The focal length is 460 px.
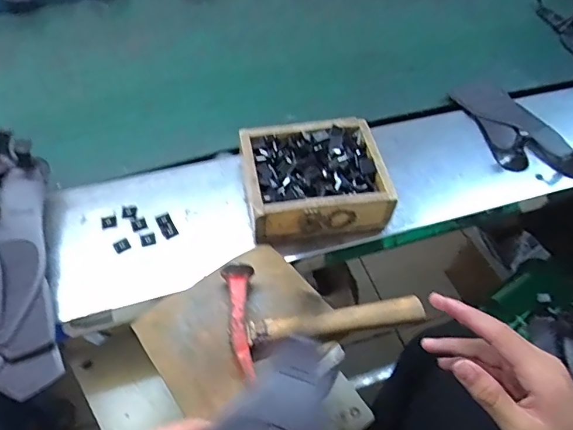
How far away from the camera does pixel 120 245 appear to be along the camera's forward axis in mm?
563

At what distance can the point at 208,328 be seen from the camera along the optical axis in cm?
47.4

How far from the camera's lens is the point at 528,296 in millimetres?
940

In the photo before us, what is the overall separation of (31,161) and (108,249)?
0.471 ft

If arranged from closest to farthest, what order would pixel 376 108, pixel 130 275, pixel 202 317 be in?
pixel 202 317 < pixel 130 275 < pixel 376 108

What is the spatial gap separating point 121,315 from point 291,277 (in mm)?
205

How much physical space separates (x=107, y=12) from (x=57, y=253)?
62.7 centimetres

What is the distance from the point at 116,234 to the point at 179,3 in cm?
65.3

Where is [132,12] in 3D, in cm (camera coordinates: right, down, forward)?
(-33.2, -43.7, 97.8)

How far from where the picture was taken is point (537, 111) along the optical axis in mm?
777

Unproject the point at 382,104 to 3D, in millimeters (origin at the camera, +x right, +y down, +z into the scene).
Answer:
(189, -218, 908)

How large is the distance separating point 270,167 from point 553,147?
0.441m

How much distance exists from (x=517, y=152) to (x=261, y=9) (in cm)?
62.1

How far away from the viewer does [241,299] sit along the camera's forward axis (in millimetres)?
467

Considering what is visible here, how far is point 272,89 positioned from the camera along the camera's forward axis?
3.110 ft

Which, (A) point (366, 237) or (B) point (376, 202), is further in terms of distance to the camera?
(A) point (366, 237)

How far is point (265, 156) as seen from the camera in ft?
1.995

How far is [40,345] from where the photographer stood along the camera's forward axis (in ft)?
1.583

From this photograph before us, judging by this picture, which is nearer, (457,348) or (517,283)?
(457,348)

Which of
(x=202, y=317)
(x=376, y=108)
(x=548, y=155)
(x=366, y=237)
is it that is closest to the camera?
(x=202, y=317)

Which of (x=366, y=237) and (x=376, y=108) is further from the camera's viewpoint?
(x=376, y=108)

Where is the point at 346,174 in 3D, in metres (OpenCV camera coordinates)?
(0.078, -0.053, 0.594)

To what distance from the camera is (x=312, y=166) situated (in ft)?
2.002
